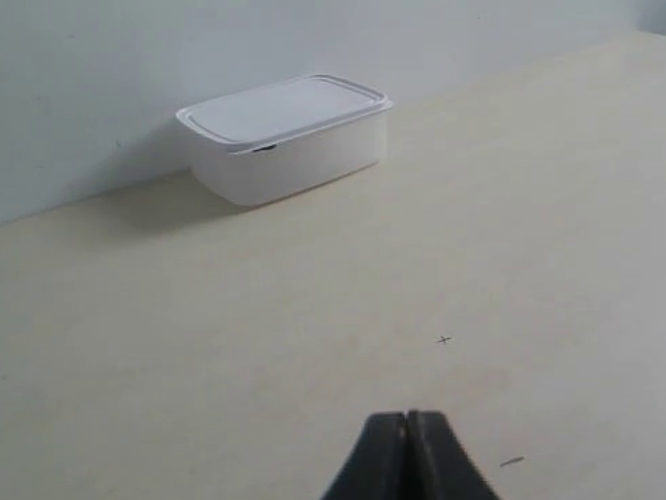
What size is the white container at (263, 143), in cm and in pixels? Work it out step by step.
Real size ≈ 19.3 cm
Edge pixels: (190, 164), (386, 111)
Size in the image = √((386 − 190)² + (164 − 111)²) = 203 px
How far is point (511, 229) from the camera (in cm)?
55.0
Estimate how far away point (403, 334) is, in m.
0.44
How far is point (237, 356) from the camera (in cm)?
43.2
